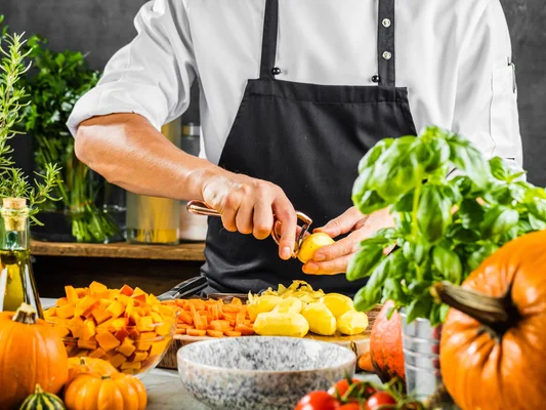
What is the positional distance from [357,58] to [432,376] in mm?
1377

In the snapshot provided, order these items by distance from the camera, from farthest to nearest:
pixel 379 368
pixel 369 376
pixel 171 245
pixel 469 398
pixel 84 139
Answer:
pixel 171 245 > pixel 84 139 > pixel 369 376 > pixel 379 368 > pixel 469 398

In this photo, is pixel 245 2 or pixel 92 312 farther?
pixel 245 2

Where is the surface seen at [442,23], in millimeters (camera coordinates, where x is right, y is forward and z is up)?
(445, 2078, 479)

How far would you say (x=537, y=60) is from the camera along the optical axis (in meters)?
3.21

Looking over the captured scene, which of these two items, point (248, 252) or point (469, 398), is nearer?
point (469, 398)

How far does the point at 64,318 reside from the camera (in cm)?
113

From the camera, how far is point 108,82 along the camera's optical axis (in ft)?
6.65

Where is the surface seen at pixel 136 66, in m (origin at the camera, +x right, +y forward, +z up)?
(-0.36, 2.05, 0.36)

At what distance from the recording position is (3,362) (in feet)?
2.96

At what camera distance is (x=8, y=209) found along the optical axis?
40.1 inches

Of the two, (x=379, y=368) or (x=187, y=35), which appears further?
(x=187, y=35)

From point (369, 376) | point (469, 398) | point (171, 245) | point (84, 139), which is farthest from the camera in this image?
point (171, 245)

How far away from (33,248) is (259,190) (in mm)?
1814

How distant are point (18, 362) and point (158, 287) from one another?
7.41 ft

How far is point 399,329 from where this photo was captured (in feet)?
3.14

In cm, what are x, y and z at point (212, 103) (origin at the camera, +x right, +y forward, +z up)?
(-16, 209, 27)

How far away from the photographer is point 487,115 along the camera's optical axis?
2043 millimetres

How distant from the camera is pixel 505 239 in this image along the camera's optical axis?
29.9 inches

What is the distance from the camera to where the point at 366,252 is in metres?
0.81

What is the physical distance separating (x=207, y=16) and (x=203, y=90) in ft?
0.65

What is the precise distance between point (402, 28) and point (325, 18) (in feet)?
0.67

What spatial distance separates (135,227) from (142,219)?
53 millimetres
